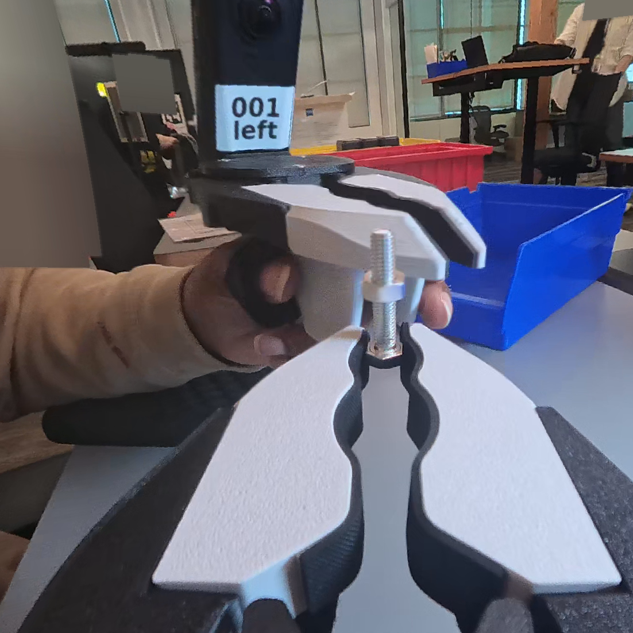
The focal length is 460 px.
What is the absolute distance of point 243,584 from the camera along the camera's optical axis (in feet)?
0.204

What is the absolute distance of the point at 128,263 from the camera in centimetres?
116.0

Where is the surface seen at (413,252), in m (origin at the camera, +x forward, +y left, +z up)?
(0.134, -0.029, 0.018)

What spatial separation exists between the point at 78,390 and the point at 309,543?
12.80 inches

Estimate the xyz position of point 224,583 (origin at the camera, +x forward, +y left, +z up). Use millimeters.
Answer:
(63, 12, -37)

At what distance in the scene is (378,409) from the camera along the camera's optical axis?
1.158 ft

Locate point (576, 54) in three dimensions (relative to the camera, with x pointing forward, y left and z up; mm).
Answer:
(3292, -1907, 1883)

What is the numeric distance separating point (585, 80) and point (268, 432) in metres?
4.244

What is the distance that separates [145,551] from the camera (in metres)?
0.069

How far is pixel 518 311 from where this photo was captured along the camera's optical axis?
0.392 meters

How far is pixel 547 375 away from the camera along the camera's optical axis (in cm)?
35.8

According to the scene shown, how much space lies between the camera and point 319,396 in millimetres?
99

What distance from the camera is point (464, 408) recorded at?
9.0 cm

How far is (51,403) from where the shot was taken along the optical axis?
0.360 m
